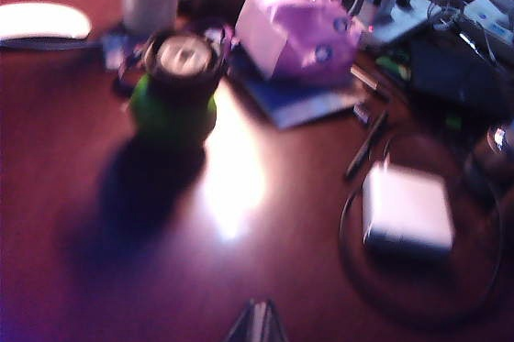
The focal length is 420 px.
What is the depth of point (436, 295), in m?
0.38
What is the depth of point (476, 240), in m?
0.43
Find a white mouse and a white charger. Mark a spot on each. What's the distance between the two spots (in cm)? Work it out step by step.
White mouse: at (23, 20), depth ≈ 46.7 cm
White charger: at (407, 211), depth ≈ 39.7 cm
Difference across the image ≈ 45.8 cm
Depth difference = 46.7 - 39.7 = 7.0 cm
Total distance = √(difference across the image² + depth difference²) = √(45.8² + 7.0²) = 46.3 cm
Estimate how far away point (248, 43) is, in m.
0.51
